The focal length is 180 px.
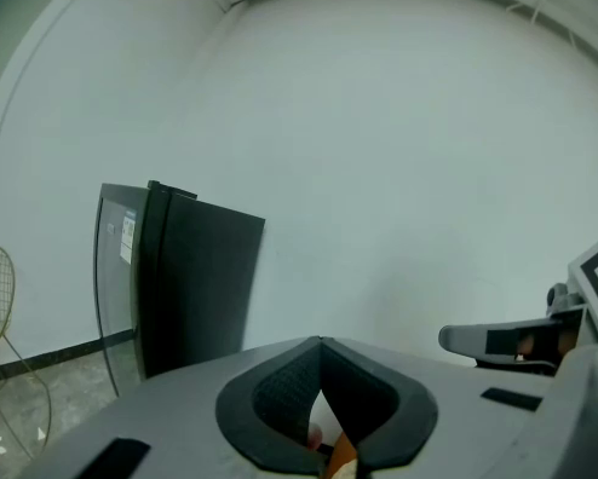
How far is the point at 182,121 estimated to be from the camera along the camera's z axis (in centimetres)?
86.8

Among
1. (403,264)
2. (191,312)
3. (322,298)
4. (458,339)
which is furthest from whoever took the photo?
(322,298)

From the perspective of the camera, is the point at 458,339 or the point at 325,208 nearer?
the point at 458,339

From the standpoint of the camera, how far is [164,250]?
30.1cm

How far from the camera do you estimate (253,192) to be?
0.675m

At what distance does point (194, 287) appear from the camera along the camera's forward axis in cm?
38.5

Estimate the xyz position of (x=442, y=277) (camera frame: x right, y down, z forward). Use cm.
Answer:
(42.4, 10.9, 44.2)

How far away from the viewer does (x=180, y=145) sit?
0.850 metres

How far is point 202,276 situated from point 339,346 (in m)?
0.405

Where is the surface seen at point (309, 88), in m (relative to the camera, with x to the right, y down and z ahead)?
(0.030, -0.609, 0.628)

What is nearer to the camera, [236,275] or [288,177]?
[236,275]

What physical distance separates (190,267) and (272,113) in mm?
662

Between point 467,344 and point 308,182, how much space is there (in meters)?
0.584

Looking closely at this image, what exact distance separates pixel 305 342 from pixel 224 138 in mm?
894

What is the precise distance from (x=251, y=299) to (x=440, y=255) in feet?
2.153

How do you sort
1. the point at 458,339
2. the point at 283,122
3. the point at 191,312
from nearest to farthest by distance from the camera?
the point at 458,339 → the point at 191,312 → the point at 283,122

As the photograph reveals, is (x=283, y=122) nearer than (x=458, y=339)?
No

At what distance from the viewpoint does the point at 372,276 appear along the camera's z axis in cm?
51.5

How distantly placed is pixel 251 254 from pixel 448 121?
2.641 ft

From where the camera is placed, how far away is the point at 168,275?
1.044ft

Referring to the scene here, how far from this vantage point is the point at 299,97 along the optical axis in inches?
25.16

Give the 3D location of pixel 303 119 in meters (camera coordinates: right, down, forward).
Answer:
(0.010, -0.454, 0.627)

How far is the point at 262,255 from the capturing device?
65.4cm
